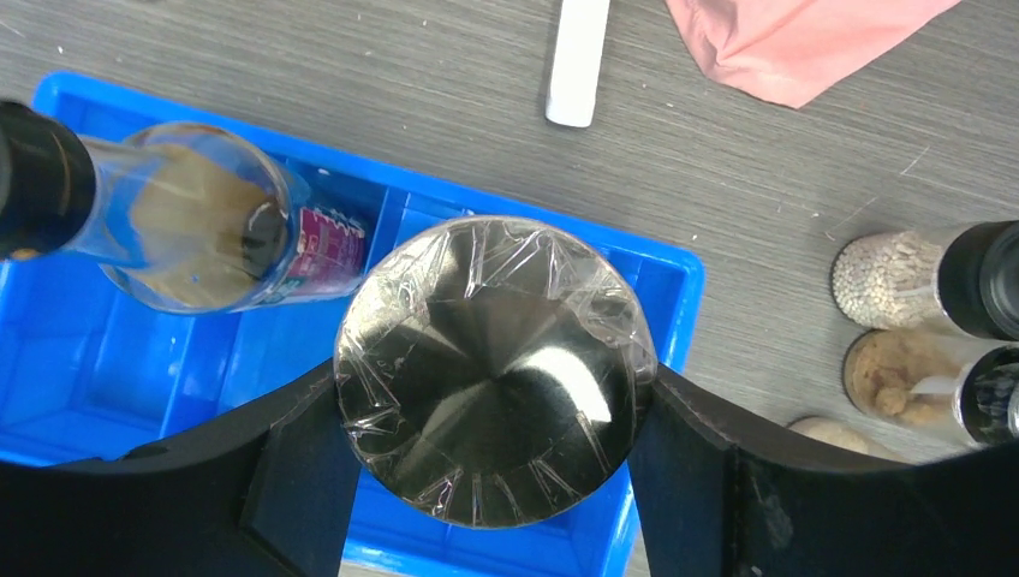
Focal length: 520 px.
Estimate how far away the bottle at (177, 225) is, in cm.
16.6
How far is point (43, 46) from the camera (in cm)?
33.2
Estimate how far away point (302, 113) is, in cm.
34.0
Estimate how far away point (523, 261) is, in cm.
11.0
